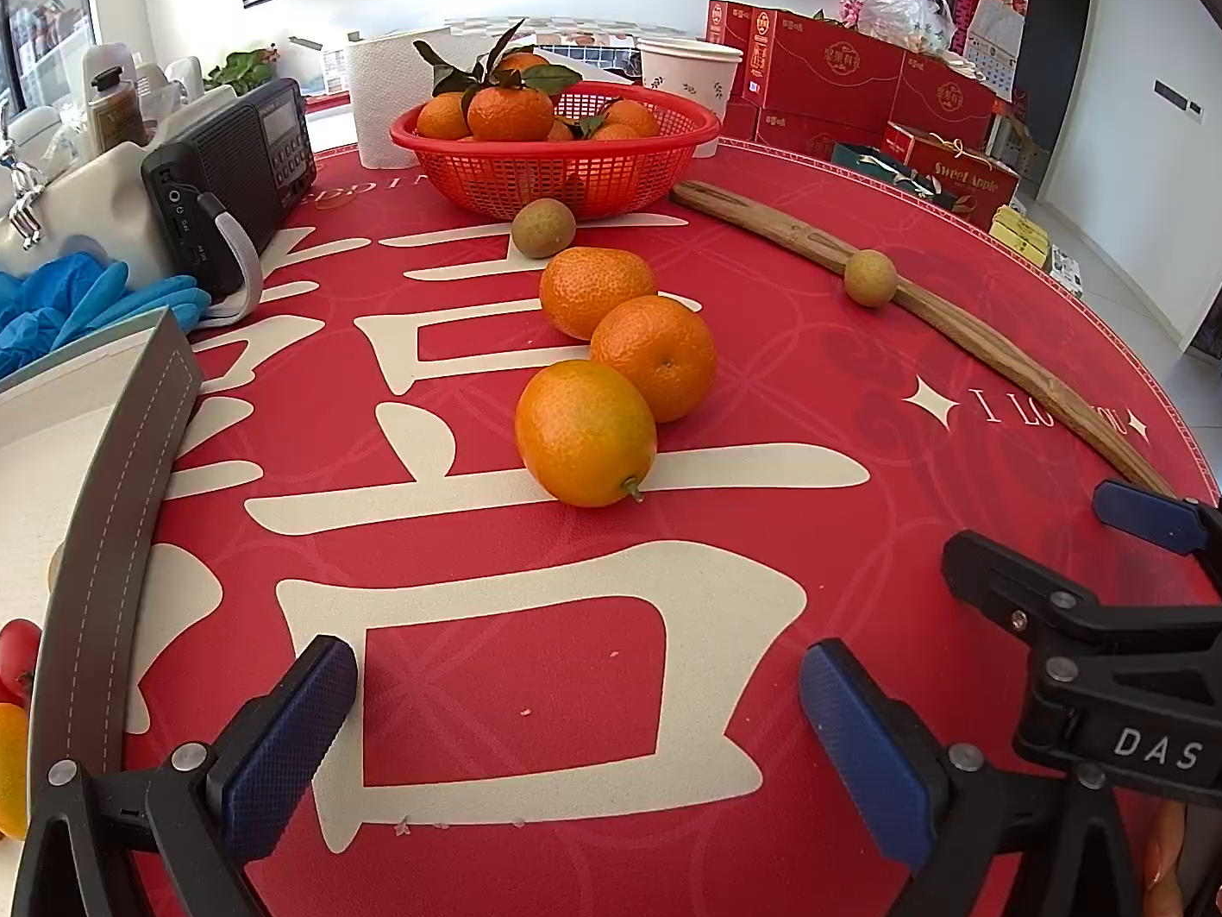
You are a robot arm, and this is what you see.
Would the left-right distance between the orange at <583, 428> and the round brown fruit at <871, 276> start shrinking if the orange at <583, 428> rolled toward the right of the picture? yes
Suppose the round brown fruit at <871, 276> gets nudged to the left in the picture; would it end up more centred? yes
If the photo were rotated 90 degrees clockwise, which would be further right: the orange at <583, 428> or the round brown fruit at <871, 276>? the round brown fruit
